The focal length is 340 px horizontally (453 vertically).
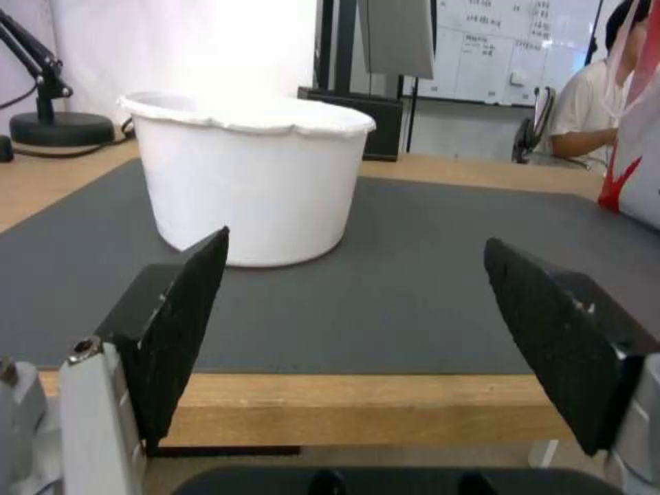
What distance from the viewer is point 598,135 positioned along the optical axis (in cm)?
168.3

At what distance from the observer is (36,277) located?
244 millimetres

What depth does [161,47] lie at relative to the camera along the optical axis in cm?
72.4

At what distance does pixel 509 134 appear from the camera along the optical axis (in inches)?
124.91

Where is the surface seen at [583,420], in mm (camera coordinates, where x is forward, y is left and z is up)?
(81, -62, -32)

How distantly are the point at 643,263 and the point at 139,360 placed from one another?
1.703 ft

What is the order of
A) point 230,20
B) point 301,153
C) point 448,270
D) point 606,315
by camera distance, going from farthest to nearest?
point 230,20, point 448,270, point 301,153, point 606,315

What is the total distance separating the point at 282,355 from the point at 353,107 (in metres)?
0.523

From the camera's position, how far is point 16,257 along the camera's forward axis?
26.3 centimetres

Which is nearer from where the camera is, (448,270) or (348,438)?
(348,438)

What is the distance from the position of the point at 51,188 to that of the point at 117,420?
0.446m

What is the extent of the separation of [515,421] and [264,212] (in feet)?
0.670

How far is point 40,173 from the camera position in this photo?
0.433 metres

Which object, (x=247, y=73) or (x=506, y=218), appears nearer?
(x=506, y=218)

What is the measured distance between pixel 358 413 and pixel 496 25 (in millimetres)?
3210

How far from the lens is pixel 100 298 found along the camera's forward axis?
23.4 centimetres

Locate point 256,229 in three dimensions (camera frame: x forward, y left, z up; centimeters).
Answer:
(27.4, 6.2, 1.1)

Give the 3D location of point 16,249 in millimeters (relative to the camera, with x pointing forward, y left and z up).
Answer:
(272, 261, -1)

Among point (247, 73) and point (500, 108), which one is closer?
point (247, 73)

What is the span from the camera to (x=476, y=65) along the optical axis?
9.157 feet

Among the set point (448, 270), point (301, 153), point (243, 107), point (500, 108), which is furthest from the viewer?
point (500, 108)

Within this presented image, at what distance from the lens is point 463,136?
313.5cm

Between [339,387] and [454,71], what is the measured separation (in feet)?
9.896
